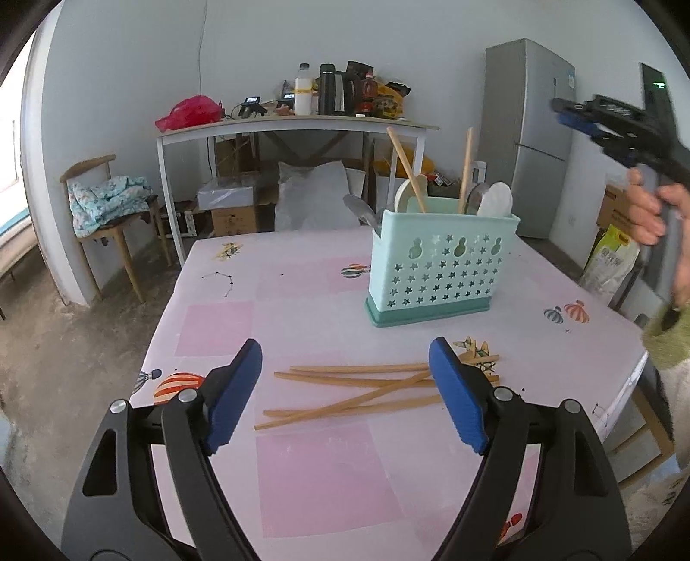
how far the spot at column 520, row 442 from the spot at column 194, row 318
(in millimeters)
The distance is about 346 mm.
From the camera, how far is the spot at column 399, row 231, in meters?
Depth: 0.247 m.
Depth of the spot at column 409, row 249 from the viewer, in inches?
Roughly 10.3 in from the viewpoint.
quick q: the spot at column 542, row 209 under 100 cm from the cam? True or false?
false
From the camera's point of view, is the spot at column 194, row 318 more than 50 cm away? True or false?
false
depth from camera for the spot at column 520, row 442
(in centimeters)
4.8 cm, roughly.
